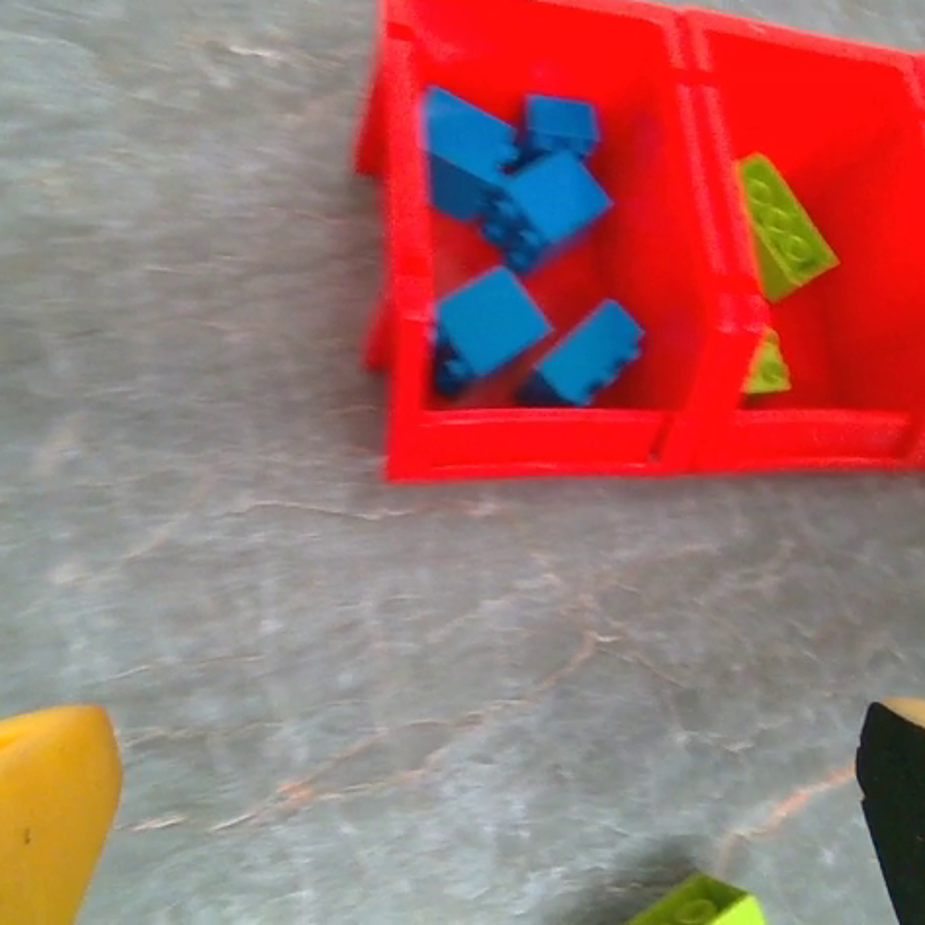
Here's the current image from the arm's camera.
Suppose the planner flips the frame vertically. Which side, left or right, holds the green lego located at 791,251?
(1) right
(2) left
(1) right
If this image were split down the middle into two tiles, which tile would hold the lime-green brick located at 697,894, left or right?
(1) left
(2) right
(2) right
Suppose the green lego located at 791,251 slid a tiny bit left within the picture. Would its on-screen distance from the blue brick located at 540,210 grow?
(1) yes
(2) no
(2) no
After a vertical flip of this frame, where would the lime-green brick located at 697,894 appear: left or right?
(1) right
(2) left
(1) right
